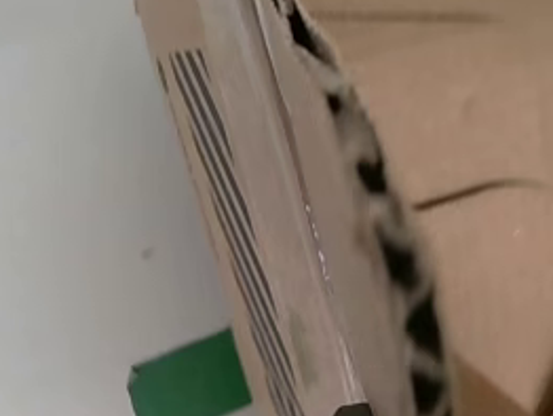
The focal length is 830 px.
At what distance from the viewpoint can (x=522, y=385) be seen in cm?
26.2

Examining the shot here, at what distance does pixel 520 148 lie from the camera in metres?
0.25

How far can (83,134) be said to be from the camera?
0.777ft

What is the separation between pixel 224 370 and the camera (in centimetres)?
24.5

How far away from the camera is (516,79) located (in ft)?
0.81

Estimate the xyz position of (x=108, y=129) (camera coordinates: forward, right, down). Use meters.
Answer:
(0.239, -0.046, -0.021)

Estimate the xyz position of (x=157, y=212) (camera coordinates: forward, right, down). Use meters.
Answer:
(0.241, -0.034, 0.002)

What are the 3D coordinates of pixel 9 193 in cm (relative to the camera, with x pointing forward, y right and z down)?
(23.1, -7.2, -0.3)

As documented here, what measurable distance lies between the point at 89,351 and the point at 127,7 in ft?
0.32

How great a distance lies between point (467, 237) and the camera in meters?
0.25

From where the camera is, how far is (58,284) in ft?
0.77

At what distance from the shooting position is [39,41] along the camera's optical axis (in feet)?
0.77

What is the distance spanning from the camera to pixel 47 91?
235mm
